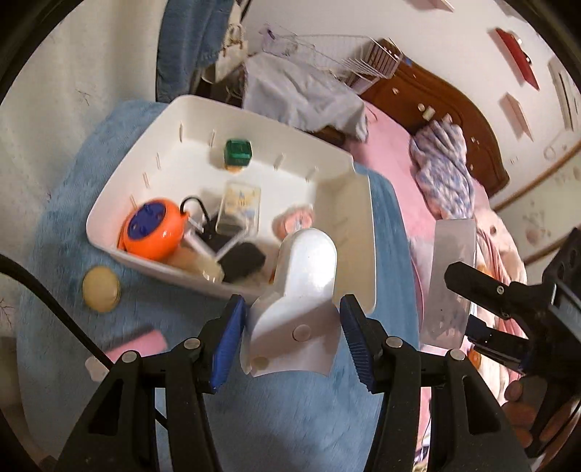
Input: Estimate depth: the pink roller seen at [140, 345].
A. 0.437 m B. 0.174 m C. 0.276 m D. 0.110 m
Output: B
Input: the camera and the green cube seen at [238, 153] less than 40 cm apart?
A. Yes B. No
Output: A
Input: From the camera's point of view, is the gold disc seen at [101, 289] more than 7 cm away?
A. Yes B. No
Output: A
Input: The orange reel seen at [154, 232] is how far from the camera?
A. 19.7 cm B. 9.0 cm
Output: A
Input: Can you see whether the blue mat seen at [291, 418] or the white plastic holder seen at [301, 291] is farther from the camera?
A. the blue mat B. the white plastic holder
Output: A
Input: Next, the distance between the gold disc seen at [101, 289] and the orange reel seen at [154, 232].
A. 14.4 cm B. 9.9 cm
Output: B
